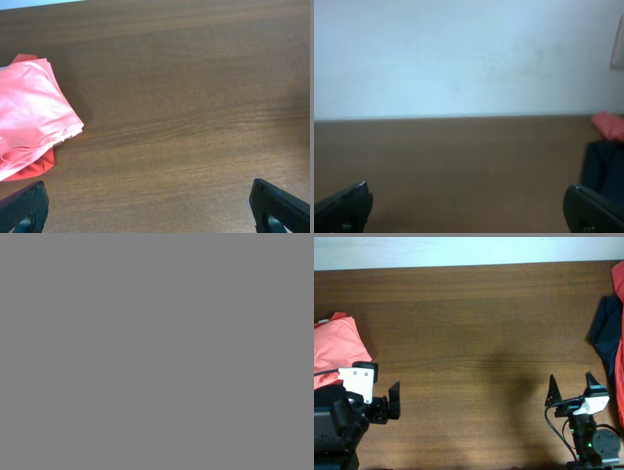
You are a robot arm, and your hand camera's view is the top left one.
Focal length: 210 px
Query: Robot, how far forward along the gripper's axis is the red garment at (33, 166) from your fingertips in centimeters? Round it.
Result: 20 centimetres.
Query: Compute the lateral displacement of the red garment at (33, 166) from the center of the fingertips. (Unit: centimeters) Round it.
Result: 19 centimetres to the left.
